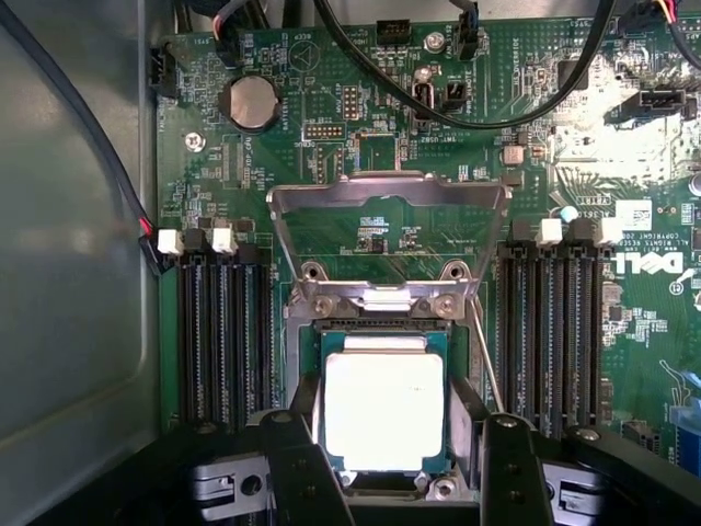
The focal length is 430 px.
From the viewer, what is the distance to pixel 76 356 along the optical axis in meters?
0.132

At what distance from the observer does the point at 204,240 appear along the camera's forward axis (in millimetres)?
155

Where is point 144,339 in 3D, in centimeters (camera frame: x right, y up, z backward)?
(-8.1, -2.8, -16.8)

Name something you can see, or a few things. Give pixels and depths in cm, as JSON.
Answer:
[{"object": "green motherboard", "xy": [330, 133], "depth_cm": 16.8}, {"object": "cpu", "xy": [385, 409], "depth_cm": 14.6}]

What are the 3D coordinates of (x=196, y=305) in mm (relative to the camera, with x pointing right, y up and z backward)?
(-61, -15, -170)

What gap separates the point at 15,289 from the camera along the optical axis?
0.110 m

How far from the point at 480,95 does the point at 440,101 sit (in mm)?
15

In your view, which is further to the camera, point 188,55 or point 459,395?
point 188,55

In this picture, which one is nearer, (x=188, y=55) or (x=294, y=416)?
(x=294, y=416)

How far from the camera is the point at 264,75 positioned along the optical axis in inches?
6.68

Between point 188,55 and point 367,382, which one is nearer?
point 367,382

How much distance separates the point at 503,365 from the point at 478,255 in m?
0.043

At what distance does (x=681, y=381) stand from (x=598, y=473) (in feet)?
0.330

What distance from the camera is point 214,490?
0.309 feet

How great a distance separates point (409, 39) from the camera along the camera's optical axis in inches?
6.40

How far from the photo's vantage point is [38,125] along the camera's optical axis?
0.384ft

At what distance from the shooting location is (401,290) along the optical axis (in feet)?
0.515

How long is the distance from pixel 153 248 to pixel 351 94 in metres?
0.095
